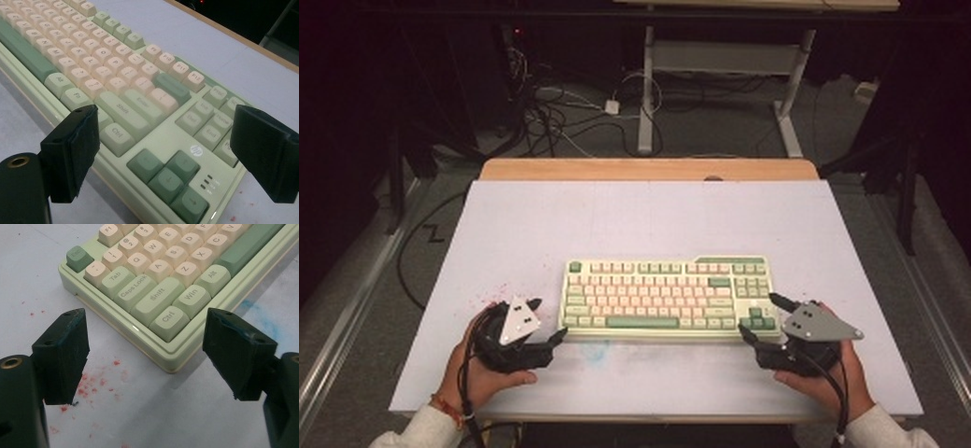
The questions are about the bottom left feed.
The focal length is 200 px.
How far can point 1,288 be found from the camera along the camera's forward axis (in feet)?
0.741

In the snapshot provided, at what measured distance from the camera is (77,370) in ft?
0.294

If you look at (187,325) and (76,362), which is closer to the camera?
(76,362)

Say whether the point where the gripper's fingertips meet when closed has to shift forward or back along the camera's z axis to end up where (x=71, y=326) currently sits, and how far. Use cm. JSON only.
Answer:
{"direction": "back", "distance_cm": 2.0}

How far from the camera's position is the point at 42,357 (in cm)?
7.3

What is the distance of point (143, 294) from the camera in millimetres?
149

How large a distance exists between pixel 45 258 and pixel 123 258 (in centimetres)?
13.4

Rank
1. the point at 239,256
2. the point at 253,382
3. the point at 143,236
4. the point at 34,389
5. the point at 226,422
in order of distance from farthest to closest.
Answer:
the point at 143,236 → the point at 239,256 → the point at 226,422 → the point at 253,382 → the point at 34,389

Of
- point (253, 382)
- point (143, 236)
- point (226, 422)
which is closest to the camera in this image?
point (253, 382)

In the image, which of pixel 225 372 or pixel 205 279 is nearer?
pixel 225 372

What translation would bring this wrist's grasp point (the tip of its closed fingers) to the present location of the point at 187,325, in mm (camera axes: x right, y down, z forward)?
(28, -3, 30)

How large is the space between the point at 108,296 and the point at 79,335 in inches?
2.70

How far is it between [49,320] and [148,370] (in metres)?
0.110

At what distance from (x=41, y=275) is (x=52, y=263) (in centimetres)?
1.9

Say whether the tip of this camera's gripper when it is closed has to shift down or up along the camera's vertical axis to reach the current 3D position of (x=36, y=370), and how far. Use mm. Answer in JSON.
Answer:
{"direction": "down", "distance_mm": 17}

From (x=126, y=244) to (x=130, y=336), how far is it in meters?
0.080

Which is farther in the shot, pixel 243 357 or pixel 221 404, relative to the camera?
pixel 221 404

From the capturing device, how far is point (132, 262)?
0.162 metres

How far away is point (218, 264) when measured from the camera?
156mm

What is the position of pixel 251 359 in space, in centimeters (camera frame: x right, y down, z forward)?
(3.9, 0.9, 7.9)

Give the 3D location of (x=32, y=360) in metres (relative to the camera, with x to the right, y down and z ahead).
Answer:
(-0.044, 0.009, 0.073)

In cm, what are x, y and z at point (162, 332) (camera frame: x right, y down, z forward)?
(0.9, -0.2, 13.3)

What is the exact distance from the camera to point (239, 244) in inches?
6.24

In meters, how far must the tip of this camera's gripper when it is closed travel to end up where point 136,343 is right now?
0.047

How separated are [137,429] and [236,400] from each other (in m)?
0.065

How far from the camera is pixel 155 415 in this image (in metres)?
0.133

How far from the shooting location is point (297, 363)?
7.5 centimetres
